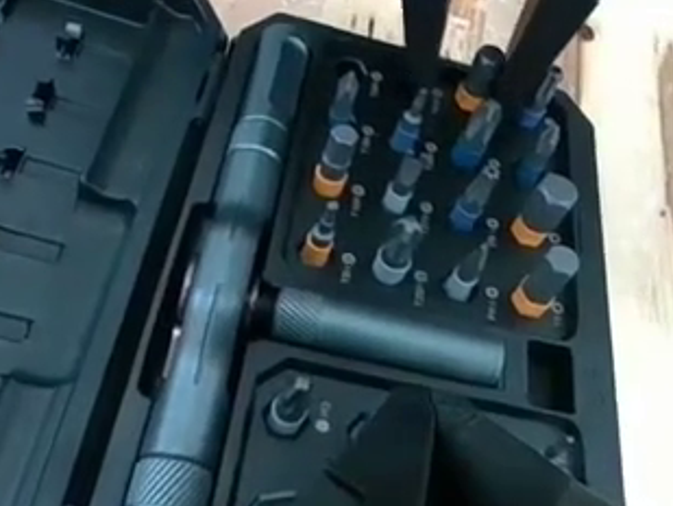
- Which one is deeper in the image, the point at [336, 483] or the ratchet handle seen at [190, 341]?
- the ratchet handle seen at [190, 341]
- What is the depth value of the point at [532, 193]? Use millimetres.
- 151 millimetres
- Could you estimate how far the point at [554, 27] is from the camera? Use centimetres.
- 15 centimetres
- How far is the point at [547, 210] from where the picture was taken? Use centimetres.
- 15 centimetres
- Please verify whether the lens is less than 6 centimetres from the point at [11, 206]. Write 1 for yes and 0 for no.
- 0
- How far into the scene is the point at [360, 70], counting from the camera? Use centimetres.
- 16 centimetres
